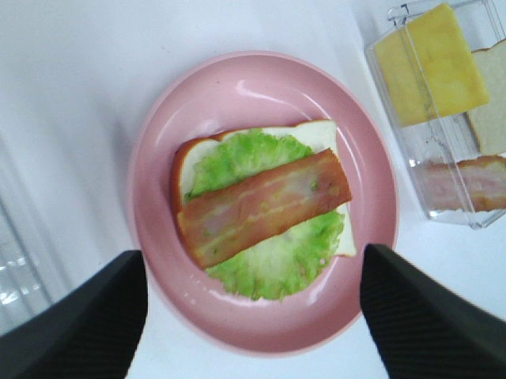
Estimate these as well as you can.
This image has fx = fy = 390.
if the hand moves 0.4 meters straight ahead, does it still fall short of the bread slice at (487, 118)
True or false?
False.
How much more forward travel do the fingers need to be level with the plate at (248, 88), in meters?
0.191 meters.
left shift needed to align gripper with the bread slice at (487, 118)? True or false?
False.
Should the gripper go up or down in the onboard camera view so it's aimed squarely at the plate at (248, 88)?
Up.
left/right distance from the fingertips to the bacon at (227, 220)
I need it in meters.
Left 0.014 meters.
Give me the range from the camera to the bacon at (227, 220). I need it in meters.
0.246 meters.
